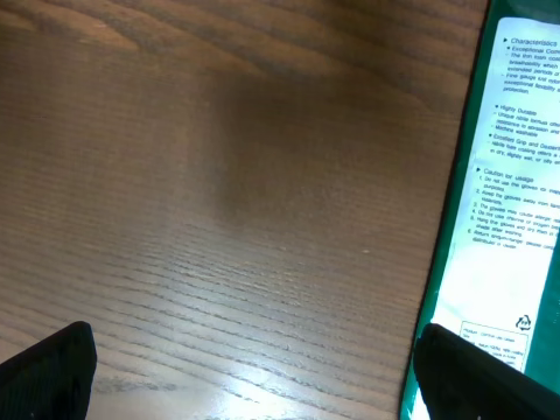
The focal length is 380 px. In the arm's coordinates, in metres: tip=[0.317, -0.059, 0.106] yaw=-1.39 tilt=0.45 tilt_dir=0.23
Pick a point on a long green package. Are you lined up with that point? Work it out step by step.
Long green package: pixel (524, 292)
Where the gripper would land: (253, 270)
Gap right in the picture: about 0.137 m
Gap up in the picture: about -0.007 m
Picture right, in the arm's axes = (cos(yaw), sin(yaw)) = (cos(-1.39), sin(-1.39)) = (0.180, -0.984)
Picture up, in the arm's axes = (-sin(yaw), cos(yaw)) = (0.984, 0.180)
Move = gap right * picture right + gap up * picture up = 0.137 * (0.180, -0.984) + (-0.007) * (0.984, 0.180) = (0.018, -0.136) m
New position = tip + move = (0.317, -0.059) + (0.018, -0.136) = (0.335, -0.195) m
Length of the move = sqrt(0.018^2 + (-0.136)^2) = 0.137 m
Lined up (within 0.02 m)? 0.137 >= 0.02, so no
